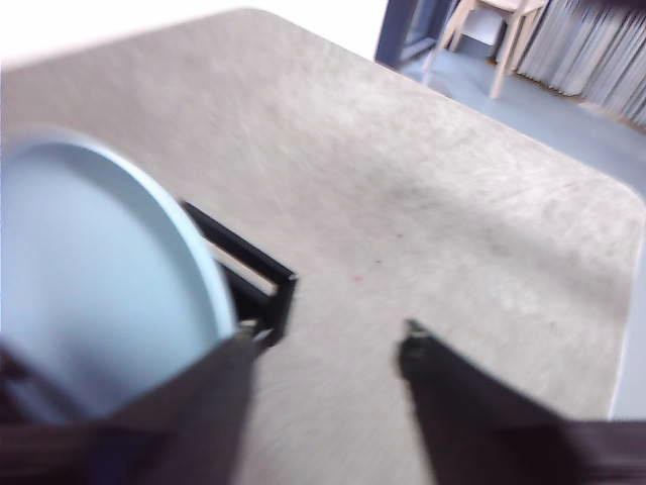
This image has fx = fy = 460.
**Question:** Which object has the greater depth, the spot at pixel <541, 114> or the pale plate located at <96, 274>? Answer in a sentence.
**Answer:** Of the spot at pixel <541, 114> and the pale plate located at <96, 274>, the camera is farther from the spot at pixel <541, 114>.

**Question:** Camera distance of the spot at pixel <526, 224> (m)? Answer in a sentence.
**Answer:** In camera coordinates, the spot at pixel <526, 224> has a depth of 0.566 m.

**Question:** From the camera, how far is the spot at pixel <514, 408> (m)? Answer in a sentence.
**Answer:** The distance from the camera to the spot at pixel <514, 408> is 0.083 m.

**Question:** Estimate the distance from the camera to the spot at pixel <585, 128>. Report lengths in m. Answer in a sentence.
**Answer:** The depth of the spot at pixel <585, 128> is 2.487 m.

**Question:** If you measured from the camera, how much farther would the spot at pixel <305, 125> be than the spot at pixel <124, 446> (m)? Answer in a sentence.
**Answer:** Taking the spot at pixel <124, 446> as the reference, the spot at pixel <305, 125> is farther away by 0.558 m.

